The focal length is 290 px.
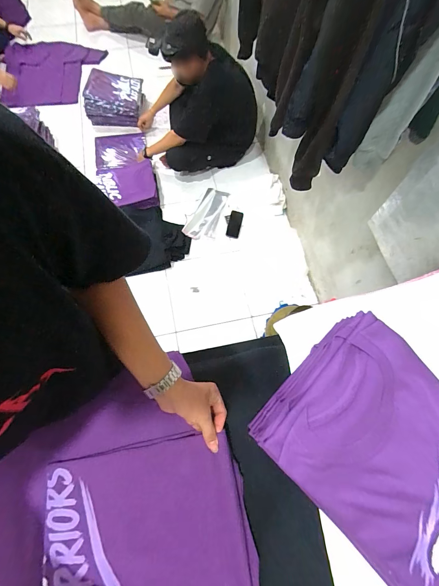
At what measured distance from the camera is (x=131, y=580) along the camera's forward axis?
0.446 meters

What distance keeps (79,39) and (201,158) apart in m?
1.387

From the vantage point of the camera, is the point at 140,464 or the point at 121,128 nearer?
the point at 140,464

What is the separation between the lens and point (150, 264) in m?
1.519

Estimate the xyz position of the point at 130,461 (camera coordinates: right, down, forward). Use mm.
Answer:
(-159, 299, 512)

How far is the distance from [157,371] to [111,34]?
2.376 metres

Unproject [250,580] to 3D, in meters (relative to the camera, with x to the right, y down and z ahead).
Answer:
(0.048, 0.443, 0.451)

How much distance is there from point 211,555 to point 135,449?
0.664 ft

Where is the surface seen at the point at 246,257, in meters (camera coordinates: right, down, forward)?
(0.150, -0.203, 1.599)

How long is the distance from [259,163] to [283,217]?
382 millimetres

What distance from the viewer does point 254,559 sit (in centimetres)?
46.8

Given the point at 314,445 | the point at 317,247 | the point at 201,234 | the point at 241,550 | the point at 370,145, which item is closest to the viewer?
the point at 314,445

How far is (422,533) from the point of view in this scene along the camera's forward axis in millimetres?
387

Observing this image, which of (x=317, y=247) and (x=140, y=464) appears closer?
(x=140, y=464)

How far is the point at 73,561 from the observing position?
444 mm

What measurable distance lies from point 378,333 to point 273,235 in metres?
1.225

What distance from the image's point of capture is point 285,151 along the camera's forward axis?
5.103 ft

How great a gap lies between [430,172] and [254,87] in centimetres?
98.5

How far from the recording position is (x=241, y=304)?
58.75 inches

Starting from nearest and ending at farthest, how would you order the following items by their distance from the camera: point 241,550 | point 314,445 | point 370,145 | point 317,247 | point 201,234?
point 314,445, point 241,550, point 370,145, point 317,247, point 201,234

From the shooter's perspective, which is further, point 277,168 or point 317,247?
point 277,168

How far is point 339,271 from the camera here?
4.185 ft

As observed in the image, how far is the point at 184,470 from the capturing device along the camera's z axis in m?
0.510
